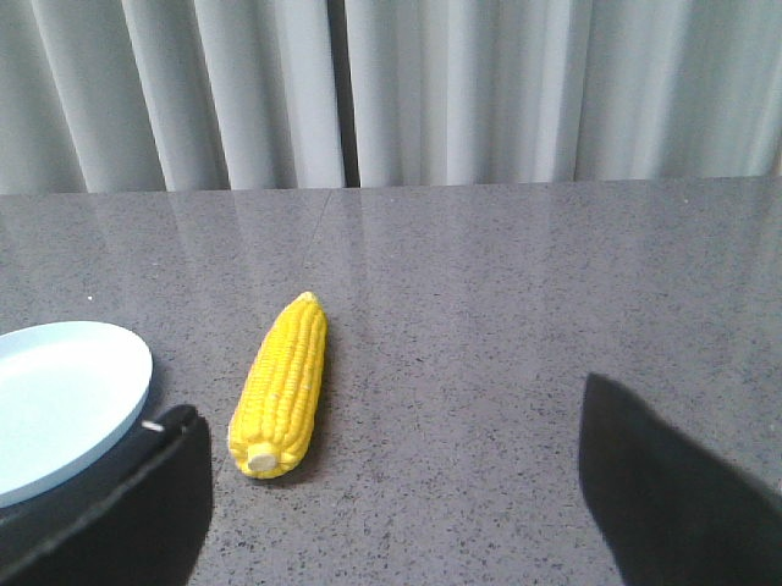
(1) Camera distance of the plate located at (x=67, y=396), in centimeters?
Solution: 44.6
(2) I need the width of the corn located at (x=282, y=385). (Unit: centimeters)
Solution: 4.9
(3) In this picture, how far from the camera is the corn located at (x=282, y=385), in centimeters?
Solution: 38.1
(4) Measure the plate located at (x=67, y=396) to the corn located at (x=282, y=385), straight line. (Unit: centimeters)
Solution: 18.2
